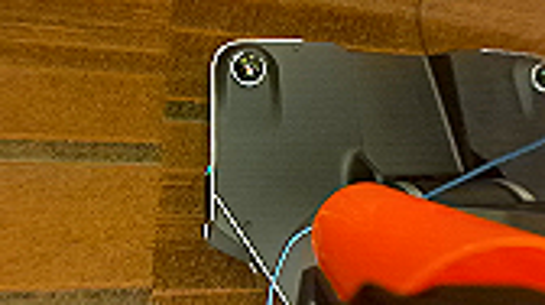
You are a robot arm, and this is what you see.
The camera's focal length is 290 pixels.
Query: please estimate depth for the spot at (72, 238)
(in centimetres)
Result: Roughly 61.5 centimetres
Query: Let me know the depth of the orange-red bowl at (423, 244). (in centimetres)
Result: Roughly 11.0 centimetres
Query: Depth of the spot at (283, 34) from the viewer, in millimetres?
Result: Roughly 710 millimetres
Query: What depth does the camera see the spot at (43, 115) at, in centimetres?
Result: Roughly 65.8 centimetres
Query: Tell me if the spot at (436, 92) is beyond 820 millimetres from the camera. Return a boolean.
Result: False
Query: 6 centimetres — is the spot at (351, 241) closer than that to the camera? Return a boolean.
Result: False
